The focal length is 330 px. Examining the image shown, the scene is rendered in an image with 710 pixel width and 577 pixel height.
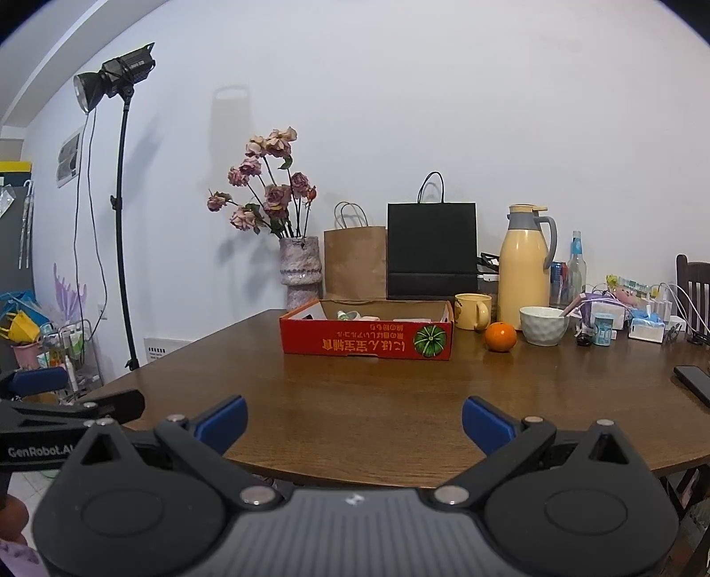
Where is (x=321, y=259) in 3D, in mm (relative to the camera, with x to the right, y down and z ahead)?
(-114, -203, 1079)

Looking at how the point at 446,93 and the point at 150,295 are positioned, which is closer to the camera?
the point at 446,93

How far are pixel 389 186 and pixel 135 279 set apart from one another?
4.108 feet

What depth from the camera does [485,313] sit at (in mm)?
725

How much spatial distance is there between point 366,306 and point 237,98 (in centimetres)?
100.0

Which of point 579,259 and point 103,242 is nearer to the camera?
point 579,259

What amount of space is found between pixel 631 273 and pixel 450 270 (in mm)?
679

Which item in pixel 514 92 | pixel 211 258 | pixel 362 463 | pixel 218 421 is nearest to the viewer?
pixel 218 421

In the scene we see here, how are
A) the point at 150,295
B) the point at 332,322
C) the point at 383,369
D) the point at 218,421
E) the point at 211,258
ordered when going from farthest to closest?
the point at 150,295, the point at 211,258, the point at 332,322, the point at 383,369, the point at 218,421

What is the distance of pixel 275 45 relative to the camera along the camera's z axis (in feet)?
3.08

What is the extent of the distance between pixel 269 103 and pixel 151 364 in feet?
3.28

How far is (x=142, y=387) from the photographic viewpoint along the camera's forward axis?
48.1 cm

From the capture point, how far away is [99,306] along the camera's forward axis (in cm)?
146.7

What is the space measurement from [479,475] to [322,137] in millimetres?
1151

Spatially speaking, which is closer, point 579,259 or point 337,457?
point 337,457

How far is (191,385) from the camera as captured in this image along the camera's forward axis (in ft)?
1.64

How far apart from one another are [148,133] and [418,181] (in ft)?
4.24

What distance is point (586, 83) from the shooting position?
2.329ft

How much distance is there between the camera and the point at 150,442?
0.237 ft

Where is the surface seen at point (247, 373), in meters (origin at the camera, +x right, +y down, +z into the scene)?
(-0.192, 0.092, 0.555)

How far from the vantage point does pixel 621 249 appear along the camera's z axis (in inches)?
32.45

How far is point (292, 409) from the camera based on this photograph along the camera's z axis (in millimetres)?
422

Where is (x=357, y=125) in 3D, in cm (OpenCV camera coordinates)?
(0.4, -64.9, 95.9)
